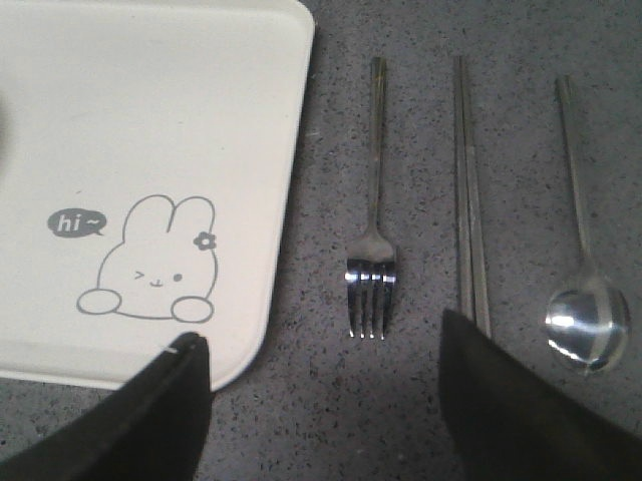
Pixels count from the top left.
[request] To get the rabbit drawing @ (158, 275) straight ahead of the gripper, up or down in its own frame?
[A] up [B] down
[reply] B
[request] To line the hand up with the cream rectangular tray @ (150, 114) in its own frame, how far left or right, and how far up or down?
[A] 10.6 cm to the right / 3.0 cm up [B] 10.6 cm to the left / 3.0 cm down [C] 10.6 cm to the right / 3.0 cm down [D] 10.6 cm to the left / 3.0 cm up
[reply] D
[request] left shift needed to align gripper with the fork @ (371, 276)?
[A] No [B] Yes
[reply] A
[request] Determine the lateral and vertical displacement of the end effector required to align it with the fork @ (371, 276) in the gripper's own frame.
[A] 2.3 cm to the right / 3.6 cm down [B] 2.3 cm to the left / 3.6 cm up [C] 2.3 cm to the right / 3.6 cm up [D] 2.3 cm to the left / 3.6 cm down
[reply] A
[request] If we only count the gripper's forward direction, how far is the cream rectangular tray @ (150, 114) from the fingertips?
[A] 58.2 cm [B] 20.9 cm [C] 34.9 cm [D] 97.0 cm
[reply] B
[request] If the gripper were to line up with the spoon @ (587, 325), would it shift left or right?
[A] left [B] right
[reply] B
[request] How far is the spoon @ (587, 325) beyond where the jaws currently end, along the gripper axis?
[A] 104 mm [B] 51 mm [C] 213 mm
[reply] A
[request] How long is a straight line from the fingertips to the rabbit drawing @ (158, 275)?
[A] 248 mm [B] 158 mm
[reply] B
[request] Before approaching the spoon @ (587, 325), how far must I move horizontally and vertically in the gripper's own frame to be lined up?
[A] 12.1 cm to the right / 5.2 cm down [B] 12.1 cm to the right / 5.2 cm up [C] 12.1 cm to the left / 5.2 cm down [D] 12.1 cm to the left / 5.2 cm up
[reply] A
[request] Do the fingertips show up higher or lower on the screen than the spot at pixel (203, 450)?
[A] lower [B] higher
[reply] B
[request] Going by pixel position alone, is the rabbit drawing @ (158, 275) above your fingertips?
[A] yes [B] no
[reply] A
